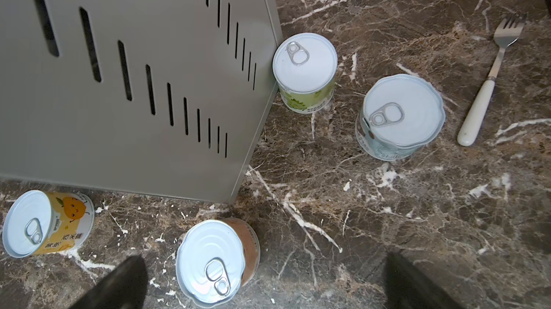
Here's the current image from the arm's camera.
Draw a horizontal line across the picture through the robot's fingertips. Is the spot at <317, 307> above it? no
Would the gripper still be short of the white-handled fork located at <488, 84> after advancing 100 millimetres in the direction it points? yes
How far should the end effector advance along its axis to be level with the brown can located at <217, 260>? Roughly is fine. 102 millimetres
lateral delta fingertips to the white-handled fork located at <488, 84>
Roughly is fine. right: 263 millimetres
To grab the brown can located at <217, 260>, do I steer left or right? left
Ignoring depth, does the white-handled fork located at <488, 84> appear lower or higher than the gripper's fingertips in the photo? higher
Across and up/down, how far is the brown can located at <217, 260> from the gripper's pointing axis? left: 45 millimetres / down: 134 millimetres
